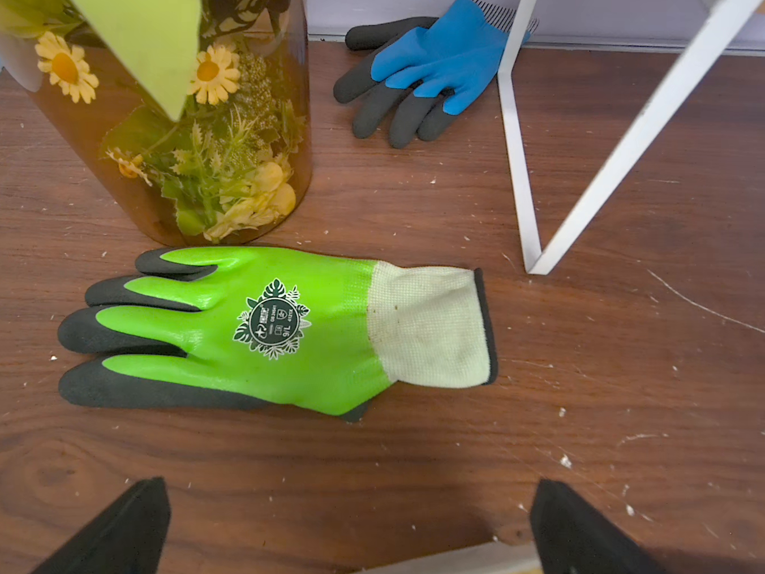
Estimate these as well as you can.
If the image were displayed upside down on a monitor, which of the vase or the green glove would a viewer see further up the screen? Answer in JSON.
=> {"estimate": "the green glove"}
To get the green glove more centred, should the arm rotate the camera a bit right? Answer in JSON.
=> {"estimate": "no"}
